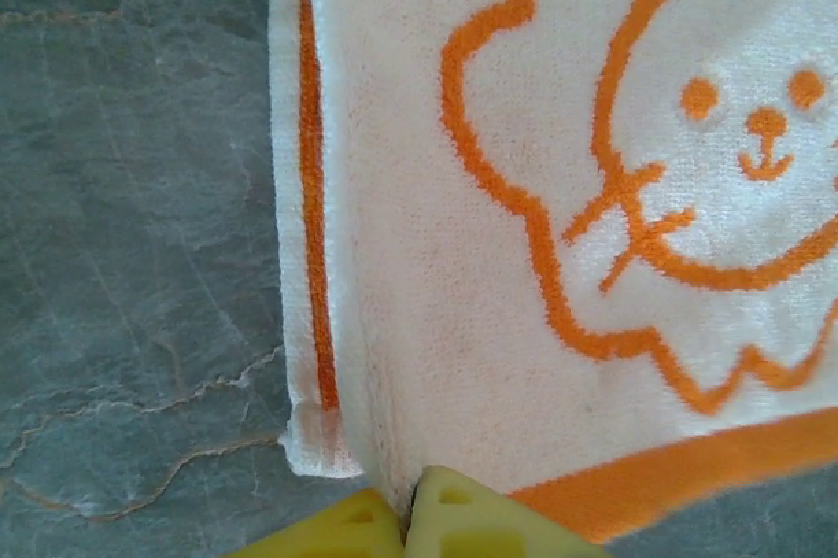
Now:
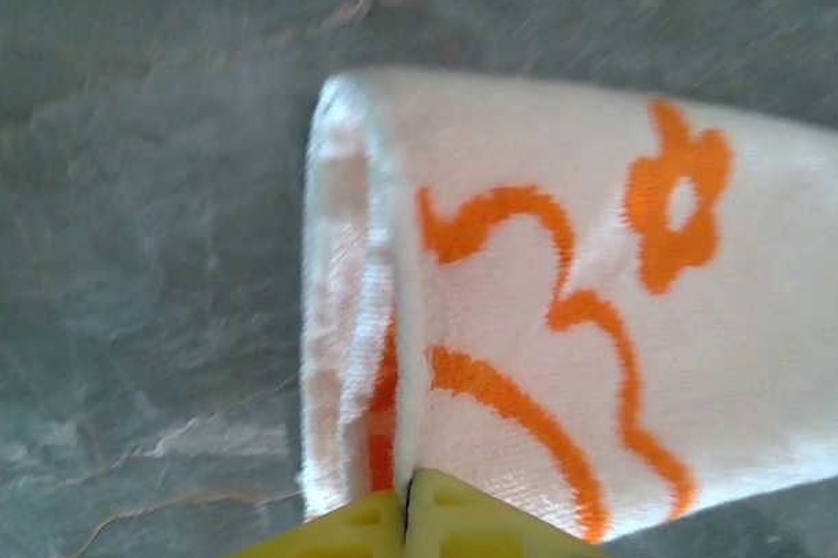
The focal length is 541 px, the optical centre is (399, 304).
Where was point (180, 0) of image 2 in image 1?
out of view
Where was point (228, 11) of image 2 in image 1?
out of view
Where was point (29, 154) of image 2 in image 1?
[117, 42]
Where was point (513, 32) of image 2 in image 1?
out of view
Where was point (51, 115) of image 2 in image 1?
[140, 2]
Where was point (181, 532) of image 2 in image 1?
[266, 478]
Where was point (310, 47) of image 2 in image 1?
out of view
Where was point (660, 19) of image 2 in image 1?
out of view
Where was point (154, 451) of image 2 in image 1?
[238, 381]
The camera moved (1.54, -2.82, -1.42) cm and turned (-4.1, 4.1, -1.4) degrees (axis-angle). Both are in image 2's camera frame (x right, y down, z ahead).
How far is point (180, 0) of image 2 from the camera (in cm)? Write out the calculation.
In image 1: out of view, so can't triangulate
Depth by eye ≈ 11.3 cm
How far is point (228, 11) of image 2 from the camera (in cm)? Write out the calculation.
In image 1: out of view, so can't triangulate
Depth by eye ≈ 11.7 cm
